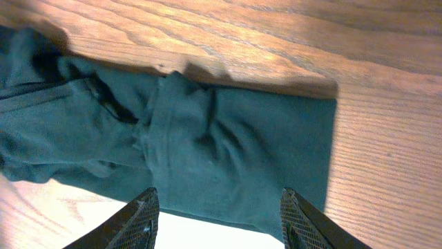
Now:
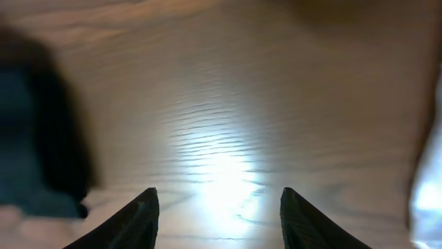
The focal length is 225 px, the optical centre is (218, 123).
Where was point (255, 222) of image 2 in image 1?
out of view
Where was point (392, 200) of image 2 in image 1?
out of view
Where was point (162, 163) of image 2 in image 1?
hidden
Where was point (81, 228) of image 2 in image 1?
hidden
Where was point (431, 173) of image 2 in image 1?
out of view
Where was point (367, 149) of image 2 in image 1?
out of view
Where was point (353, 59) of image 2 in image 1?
out of view
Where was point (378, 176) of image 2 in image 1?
out of view
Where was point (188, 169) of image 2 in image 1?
hidden
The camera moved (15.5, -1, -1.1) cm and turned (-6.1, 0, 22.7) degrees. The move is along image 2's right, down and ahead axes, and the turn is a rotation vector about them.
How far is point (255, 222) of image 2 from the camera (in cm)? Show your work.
Same point in image 1: out of view, so can't triangulate
Depth ≈ 25.0 cm
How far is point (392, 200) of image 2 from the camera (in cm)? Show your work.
Same point in image 1: out of view, so can't triangulate
Depth ≈ 21.8 cm
